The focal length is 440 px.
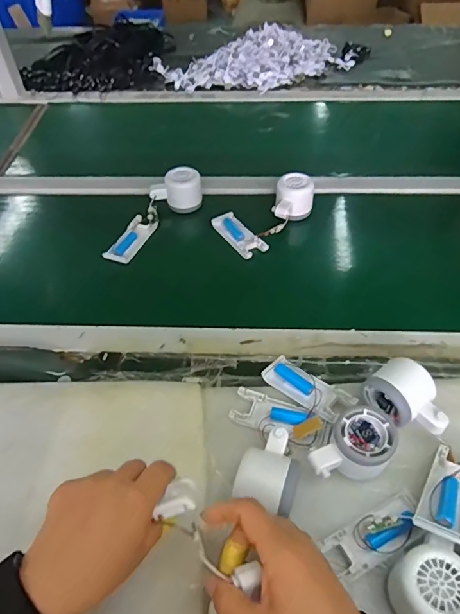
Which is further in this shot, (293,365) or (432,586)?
(293,365)

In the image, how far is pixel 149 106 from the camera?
0.97 m

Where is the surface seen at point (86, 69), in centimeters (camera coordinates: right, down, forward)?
(-34.6, -57.0, 108.6)

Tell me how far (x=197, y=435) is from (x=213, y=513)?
0.14 m

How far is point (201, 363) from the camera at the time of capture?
1.727 ft

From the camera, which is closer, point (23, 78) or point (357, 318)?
point (357, 318)

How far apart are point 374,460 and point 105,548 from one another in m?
0.24

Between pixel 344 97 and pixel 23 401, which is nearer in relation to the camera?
pixel 23 401

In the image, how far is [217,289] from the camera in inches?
32.06

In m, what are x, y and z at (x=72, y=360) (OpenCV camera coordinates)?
(-0.192, 0.066, 0.531)

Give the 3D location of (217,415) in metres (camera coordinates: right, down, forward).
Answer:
(-0.014, 0.119, 0.476)

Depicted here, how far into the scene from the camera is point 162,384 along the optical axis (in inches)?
19.78

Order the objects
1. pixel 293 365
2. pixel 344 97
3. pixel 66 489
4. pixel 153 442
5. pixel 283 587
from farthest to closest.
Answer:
pixel 344 97
pixel 293 365
pixel 153 442
pixel 66 489
pixel 283 587

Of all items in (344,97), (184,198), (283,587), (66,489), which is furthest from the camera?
(344,97)

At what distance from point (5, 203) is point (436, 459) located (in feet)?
2.47

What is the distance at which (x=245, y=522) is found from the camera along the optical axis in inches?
12.08

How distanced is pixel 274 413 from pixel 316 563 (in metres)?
0.18

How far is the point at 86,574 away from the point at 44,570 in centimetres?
2.7

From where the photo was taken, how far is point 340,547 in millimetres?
384

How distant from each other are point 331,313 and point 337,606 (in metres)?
0.57

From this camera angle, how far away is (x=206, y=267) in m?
0.80

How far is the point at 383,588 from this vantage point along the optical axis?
365 millimetres

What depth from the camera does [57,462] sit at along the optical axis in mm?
435
